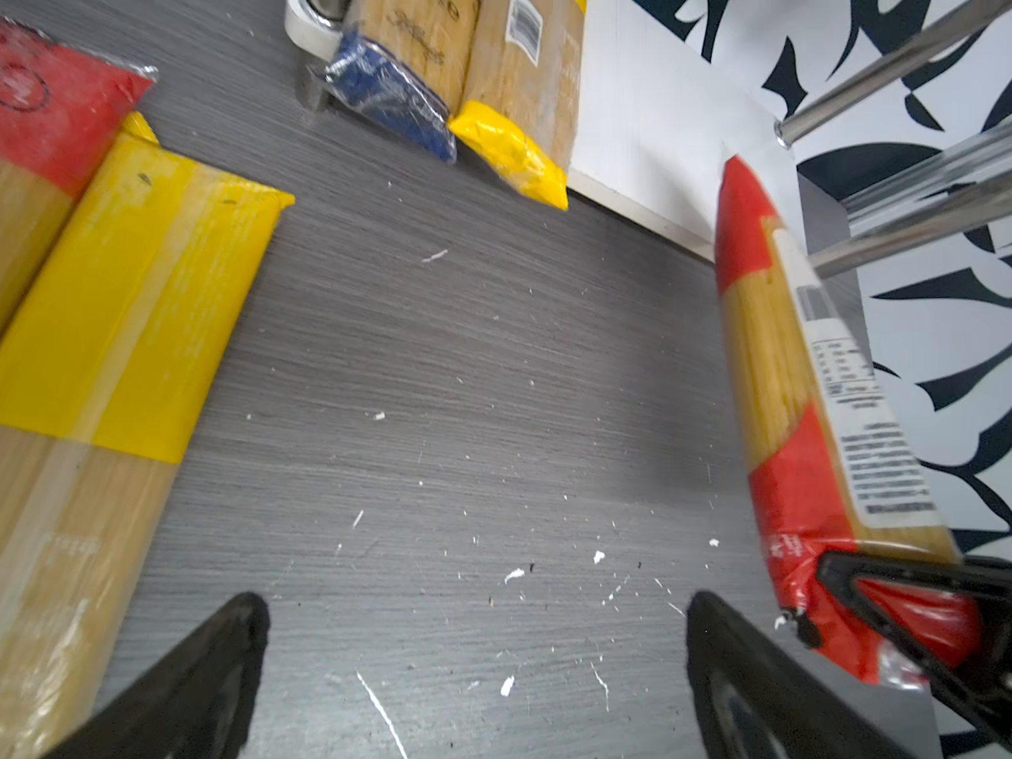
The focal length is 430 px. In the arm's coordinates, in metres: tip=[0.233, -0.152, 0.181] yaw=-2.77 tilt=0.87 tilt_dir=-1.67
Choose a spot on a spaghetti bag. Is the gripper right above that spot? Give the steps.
Spaghetti bag: at (836, 481)
Where the gripper would land: (317, 556)
Offset right in the image: about 0.234 m
Offset up in the image: about 0.033 m
Image right, in the arm's axes = (cos(yaw), sin(yaw)) = (cos(-2.77), sin(-2.77)) = (-0.932, -0.363)
Image up, in the arm's axes = (-sin(yaw), cos(yaw)) = (0.363, -0.932)
Move = offset right * image right + offset up * image up = 0.234 * (-0.932, -0.363) + 0.033 * (0.363, -0.932) = (-0.206, -0.116) m
New position = tip + move = (0.233, -0.152) + (-0.206, -0.116) = (0.027, -0.268) m
Length of the move = sqrt((-0.206)^2 + (-0.116)^2) = 0.236 m
Lined up (within 0.02 m)? 0.236 >= 0.02, so no
